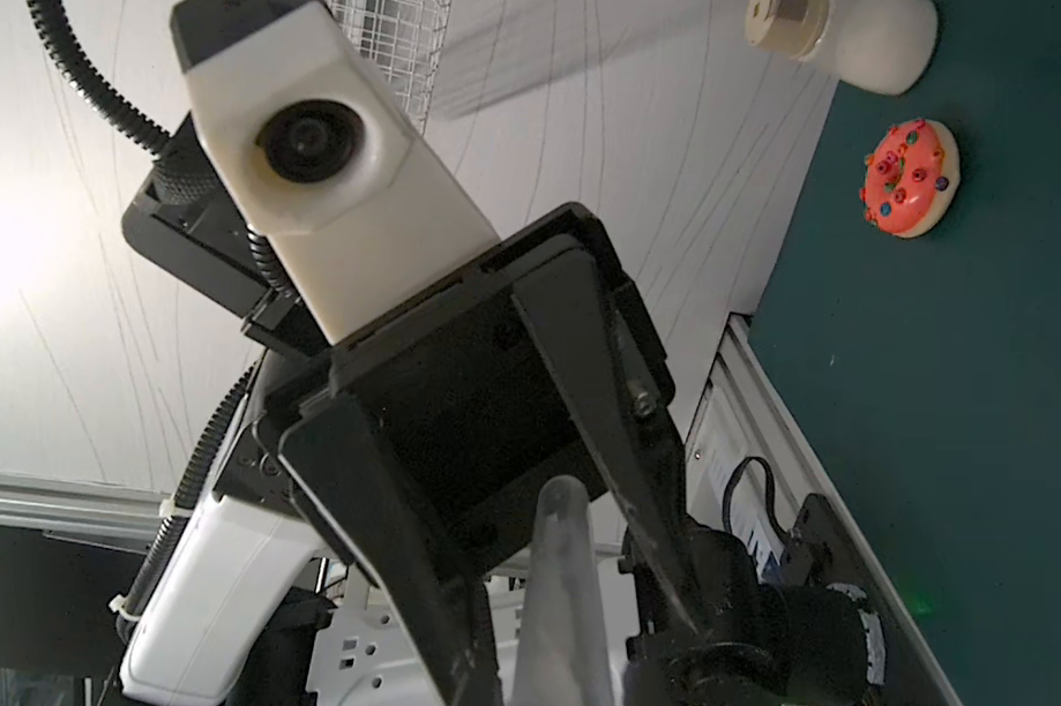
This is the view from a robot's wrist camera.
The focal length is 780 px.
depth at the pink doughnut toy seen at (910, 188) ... 46 cm.
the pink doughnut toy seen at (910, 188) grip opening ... 6 cm.
